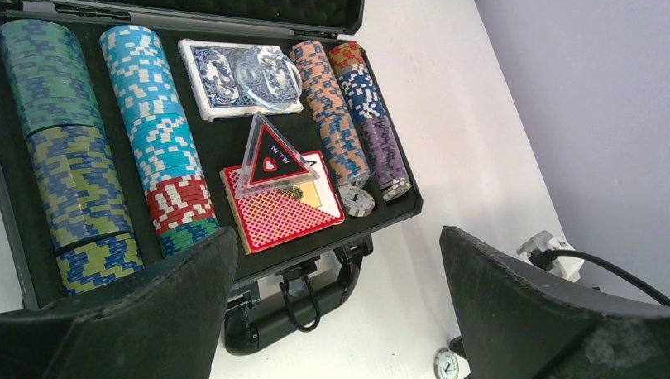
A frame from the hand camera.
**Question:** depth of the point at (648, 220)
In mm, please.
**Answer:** 633 mm

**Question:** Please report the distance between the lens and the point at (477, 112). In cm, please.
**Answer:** 63.0 cm

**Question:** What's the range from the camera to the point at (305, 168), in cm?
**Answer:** 28.8 cm

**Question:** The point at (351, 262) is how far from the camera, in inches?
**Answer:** 12.9 in

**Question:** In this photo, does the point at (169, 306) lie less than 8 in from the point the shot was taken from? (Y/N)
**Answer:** Y

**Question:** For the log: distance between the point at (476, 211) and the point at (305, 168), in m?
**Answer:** 0.352 m

